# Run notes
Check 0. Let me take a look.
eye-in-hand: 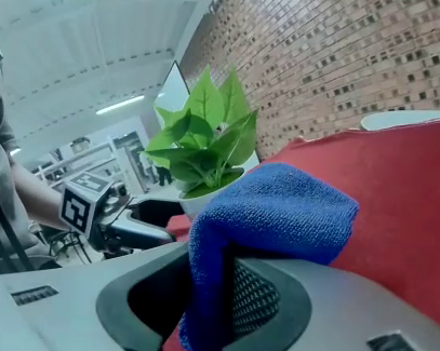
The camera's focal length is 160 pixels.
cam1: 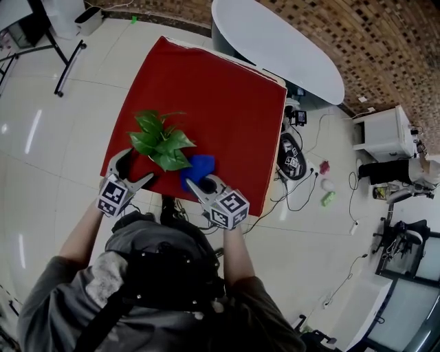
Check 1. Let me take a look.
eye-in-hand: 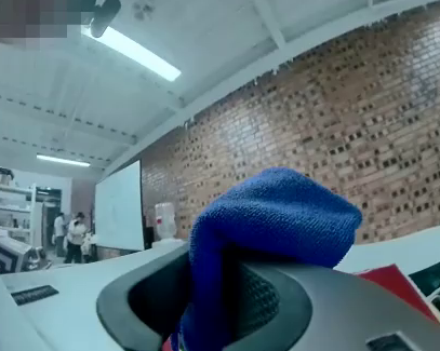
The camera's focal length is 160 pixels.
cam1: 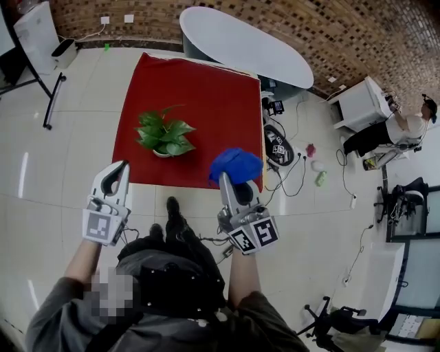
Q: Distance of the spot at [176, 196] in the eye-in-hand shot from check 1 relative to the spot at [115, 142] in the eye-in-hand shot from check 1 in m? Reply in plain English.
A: Measured in 3D, the distance from the spot at [115, 142] in the eye-in-hand shot from check 1 to the spot at [176, 196] in the eye-in-hand shot from check 1 is 2.21 m.
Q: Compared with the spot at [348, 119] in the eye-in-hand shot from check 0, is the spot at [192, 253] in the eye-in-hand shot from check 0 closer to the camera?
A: yes
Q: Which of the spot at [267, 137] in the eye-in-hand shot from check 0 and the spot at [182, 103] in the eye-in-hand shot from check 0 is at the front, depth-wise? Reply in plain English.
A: Of the two, the spot at [267, 137] in the eye-in-hand shot from check 0 and the spot at [182, 103] in the eye-in-hand shot from check 0, the one nearest the camera is the spot at [182, 103] in the eye-in-hand shot from check 0.
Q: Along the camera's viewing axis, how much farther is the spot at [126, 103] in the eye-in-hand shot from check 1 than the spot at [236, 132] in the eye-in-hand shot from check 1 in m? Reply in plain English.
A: The distance from the camera to the spot at [126, 103] in the eye-in-hand shot from check 1 exceeds that to the spot at [236, 132] in the eye-in-hand shot from check 1 by 0.53 m.
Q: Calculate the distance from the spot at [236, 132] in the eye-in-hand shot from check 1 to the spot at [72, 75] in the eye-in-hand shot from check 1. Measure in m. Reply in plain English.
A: A straight line from the spot at [236, 132] in the eye-in-hand shot from check 1 to the spot at [72, 75] in the eye-in-hand shot from check 1 would be 2.57 m long.
